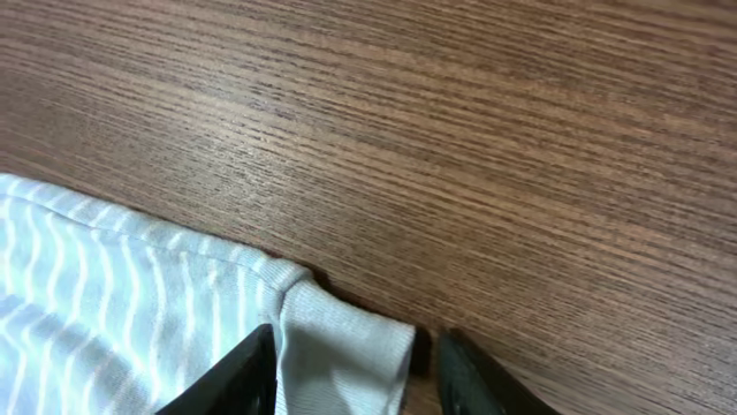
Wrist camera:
- the surface at <638, 384> distance from the ribbed cuff at <344, 345>: 2.8 in
- depth difference (the surface at <25, 91> farther than the surface at <464, 341>): 2.1 in
- more remote of the surface at <638, 384> and the surface at <260, 47>: the surface at <260, 47>
- closer to camera (the surface at <128, 84> vs the surface at <387, 181>): the surface at <387, 181>
